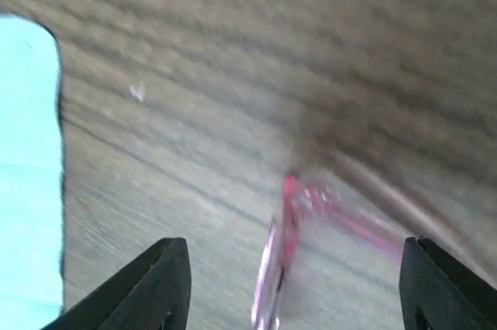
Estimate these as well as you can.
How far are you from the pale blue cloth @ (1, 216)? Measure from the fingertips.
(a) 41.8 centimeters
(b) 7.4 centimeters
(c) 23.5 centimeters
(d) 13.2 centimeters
d
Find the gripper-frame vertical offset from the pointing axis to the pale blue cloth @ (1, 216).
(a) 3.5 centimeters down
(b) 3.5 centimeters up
a
